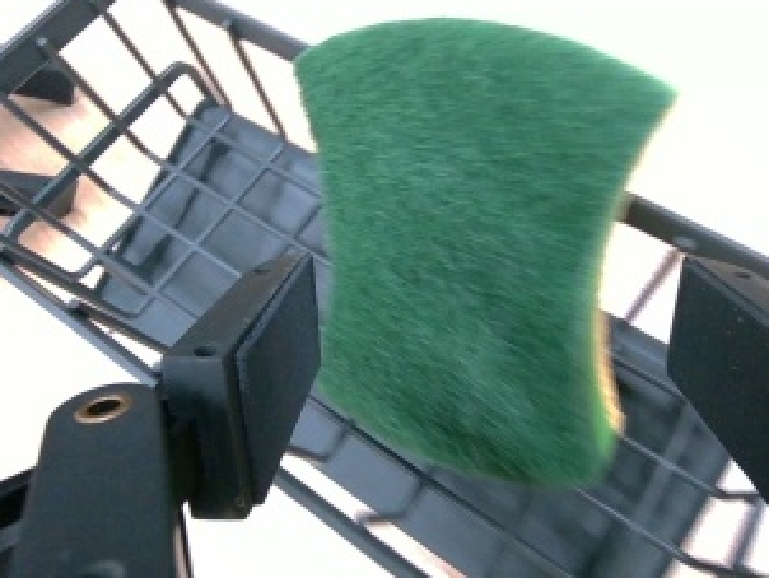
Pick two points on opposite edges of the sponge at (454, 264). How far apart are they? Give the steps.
Physical size ≈ 9.6 cm
Opposite edges: (425, 457), (492, 24)
Size in pixels = √((492 - 425)² + (457 - 24)²) = 438 px
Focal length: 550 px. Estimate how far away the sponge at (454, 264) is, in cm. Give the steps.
Depth = focal length × physical size / size in pixels = 550 × 9.6 / 438 = 12.1 cm
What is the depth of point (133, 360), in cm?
10.7
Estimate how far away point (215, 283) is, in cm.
20.3
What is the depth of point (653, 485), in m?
0.161
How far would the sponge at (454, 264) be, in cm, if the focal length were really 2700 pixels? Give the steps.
Depth = focal length × physical size / size in pixels = 2700 × 9.6 / 438 = 59.2 cm
